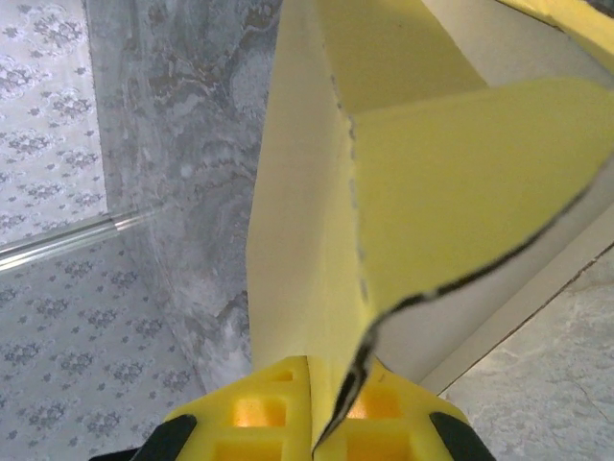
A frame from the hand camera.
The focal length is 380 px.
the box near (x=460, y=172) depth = 2.0 in
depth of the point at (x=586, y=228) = 5.1 in
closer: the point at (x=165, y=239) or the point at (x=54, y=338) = the point at (x=165, y=239)
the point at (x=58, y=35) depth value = 17.8 in
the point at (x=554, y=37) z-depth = 4.7 in
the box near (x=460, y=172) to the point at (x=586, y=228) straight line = 4.3 in
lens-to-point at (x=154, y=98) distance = 14.8 in
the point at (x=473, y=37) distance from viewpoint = 5.3 in
